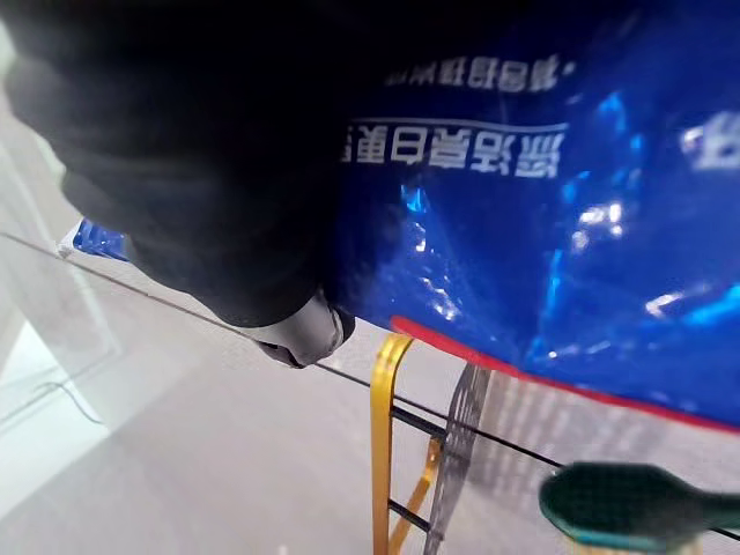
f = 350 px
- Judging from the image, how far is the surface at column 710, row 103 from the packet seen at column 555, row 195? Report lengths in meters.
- Roughly 0.020 m
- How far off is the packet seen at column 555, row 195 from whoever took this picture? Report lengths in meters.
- Roughly 0.053 m
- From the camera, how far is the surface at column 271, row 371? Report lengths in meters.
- Roughly 0.507 m
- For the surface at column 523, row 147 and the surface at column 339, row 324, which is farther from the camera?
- The surface at column 339, row 324
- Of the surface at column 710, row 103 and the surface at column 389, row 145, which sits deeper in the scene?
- The surface at column 389, row 145
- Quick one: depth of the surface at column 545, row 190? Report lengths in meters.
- Roughly 0.054 m
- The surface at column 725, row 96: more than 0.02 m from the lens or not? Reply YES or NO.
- YES
